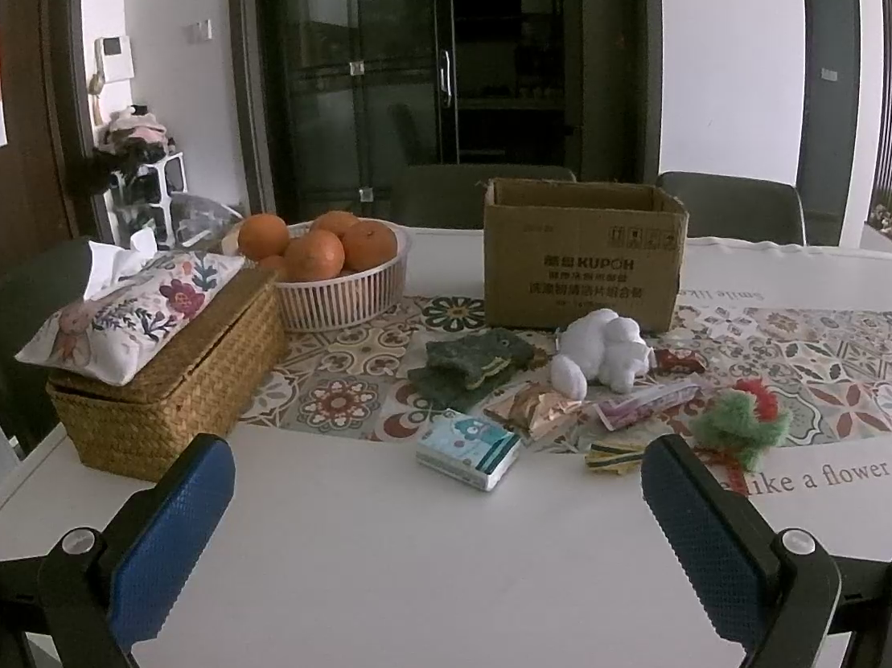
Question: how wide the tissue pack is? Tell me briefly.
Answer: Around 7.3 cm across.

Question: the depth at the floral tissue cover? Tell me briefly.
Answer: 35.6 cm from the camera.

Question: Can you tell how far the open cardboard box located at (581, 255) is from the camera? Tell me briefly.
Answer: 53.1 cm, roughly.

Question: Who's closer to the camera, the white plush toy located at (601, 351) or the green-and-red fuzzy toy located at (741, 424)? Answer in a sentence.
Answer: The green-and-red fuzzy toy is the nearer one.

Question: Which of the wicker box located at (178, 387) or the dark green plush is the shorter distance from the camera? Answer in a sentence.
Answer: The wicker box sits closer.

